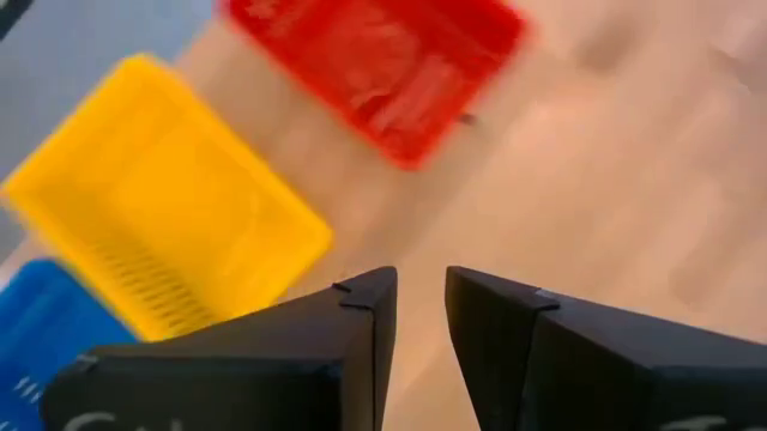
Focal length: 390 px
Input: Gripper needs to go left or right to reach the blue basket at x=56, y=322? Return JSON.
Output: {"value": "left"}
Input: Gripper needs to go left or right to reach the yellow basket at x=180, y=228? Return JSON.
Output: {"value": "left"}
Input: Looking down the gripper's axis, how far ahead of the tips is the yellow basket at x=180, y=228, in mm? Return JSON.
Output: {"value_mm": 155}
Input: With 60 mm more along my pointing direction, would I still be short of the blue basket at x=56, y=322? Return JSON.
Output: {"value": true}
